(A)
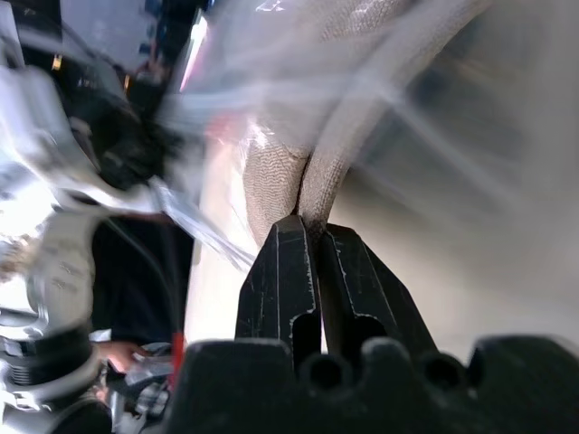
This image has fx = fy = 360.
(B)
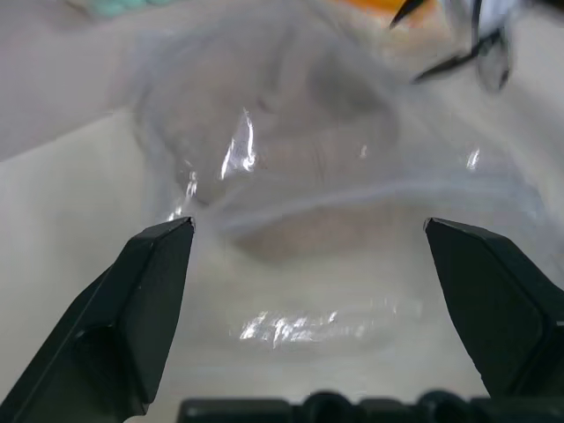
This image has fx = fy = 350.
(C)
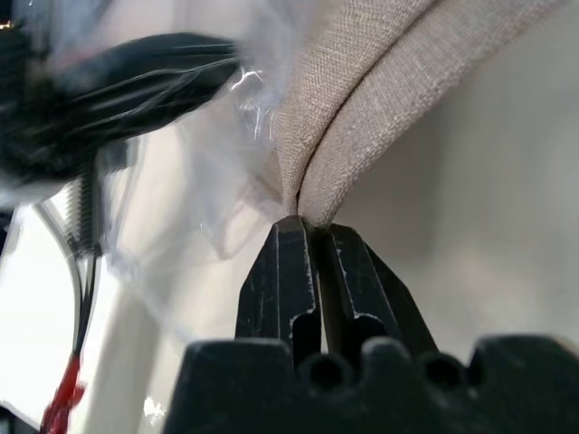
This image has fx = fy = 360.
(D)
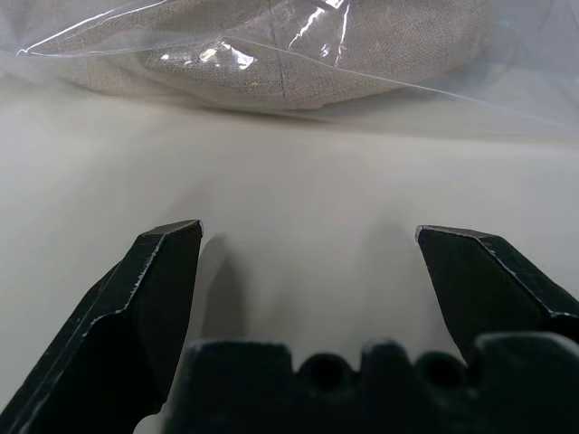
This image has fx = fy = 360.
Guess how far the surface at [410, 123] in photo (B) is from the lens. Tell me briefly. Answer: Approximately 33.7cm.
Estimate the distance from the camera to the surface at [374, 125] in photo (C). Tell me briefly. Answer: Maybe 7.5cm.
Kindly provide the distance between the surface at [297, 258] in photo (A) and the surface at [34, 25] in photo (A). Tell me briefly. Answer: It's about 20.2cm.
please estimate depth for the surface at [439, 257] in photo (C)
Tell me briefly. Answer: It's 16.9cm away.
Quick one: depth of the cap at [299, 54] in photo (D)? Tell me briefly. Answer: Approximately 13.2cm.
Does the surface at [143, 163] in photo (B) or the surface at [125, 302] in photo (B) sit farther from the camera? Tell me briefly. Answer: The surface at [143, 163] in photo (B) is deeper.
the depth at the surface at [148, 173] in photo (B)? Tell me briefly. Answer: About 26.6cm from the camera.
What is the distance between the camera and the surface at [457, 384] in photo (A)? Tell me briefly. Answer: That's 5.8cm.
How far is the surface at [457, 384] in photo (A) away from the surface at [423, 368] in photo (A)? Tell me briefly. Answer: 0.6cm
